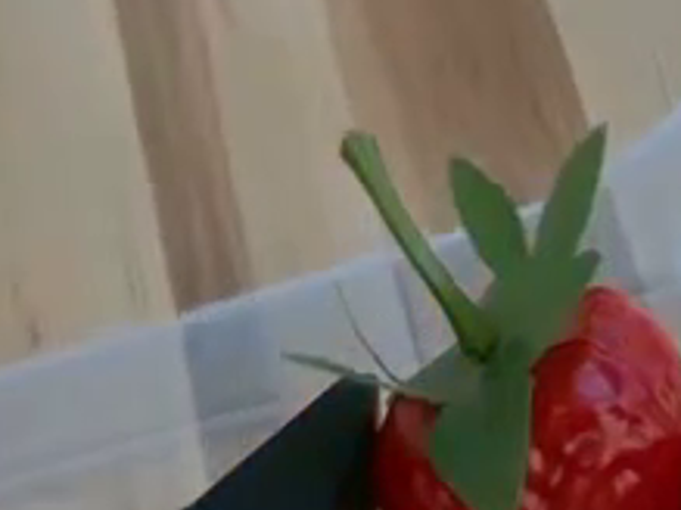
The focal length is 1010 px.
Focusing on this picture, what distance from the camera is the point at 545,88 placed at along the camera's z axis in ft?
0.64

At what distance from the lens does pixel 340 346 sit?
19.6cm

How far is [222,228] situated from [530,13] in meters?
0.07

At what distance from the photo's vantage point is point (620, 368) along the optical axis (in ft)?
0.28

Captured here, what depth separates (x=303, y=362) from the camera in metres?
0.19

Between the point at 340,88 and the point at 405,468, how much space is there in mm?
128

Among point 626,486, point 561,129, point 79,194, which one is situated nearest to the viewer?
point 626,486

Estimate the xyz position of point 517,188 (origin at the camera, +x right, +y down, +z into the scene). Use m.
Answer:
(0.034, -0.013, 0.193)

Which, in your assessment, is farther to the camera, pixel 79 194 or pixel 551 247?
pixel 79 194

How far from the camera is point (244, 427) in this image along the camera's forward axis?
197mm

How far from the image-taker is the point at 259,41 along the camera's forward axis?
0.700ft

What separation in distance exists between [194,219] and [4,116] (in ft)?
0.17

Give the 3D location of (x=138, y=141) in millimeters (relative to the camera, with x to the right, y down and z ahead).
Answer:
(-41, -24, 216)

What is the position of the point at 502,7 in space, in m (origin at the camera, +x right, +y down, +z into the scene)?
(0.033, -0.050, 0.201)

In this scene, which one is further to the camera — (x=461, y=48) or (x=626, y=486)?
(x=461, y=48)

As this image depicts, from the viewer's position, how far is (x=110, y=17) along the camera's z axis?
0.22 m

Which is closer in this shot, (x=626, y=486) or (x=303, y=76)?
(x=626, y=486)

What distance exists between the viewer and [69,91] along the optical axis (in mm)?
223

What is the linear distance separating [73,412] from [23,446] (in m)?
0.01

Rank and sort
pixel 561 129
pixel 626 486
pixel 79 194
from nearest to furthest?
pixel 626 486 < pixel 561 129 < pixel 79 194

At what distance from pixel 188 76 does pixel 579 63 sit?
81 mm

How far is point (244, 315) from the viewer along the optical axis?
0.663 ft

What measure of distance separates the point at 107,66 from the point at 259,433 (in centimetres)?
8.5
